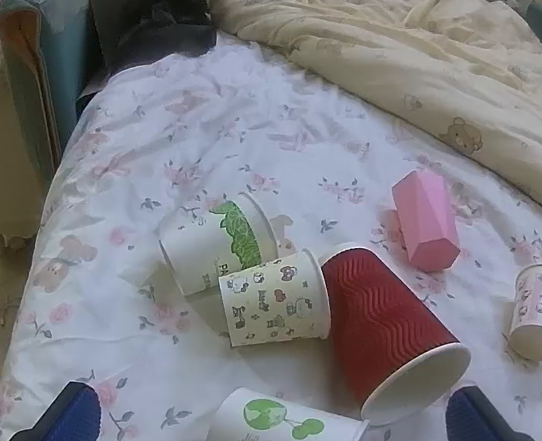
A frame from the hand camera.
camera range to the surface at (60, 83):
475 mm
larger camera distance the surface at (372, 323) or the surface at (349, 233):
the surface at (349, 233)
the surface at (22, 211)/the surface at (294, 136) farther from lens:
the surface at (22, 211)
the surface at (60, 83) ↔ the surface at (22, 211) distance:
498 mm
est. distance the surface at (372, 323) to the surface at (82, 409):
205 mm
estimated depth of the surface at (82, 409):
94 mm
